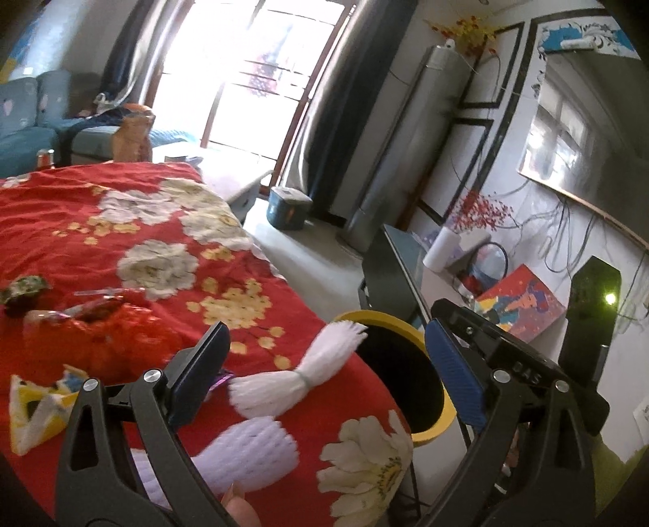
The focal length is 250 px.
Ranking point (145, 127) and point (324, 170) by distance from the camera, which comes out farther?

point (324, 170)

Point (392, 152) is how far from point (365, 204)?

approx. 44 cm

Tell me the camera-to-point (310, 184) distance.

approx. 193 cm

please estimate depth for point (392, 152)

approx. 163 cm

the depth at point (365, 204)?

approx. 183 cm

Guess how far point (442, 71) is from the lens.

approx. 125 cm

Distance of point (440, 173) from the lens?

approx. 164 cm

